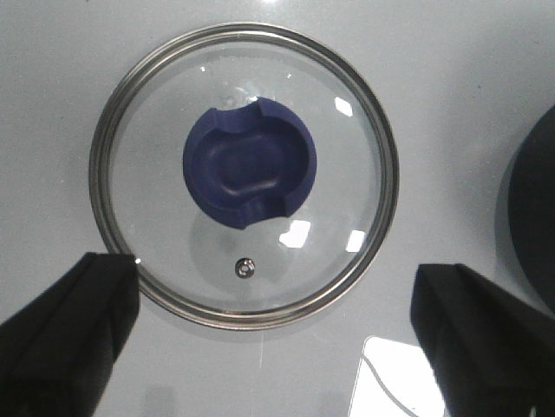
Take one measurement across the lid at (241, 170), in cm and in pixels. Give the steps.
True size ≈ 17.6 cm
Edge pixels: (148, 56), (341, 294)
Size in the image = √((341 − 148)² + (294 − 56)²) = 306 px
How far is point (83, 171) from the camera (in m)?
0.243
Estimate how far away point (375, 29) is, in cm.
26.0
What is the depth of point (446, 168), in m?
0.256
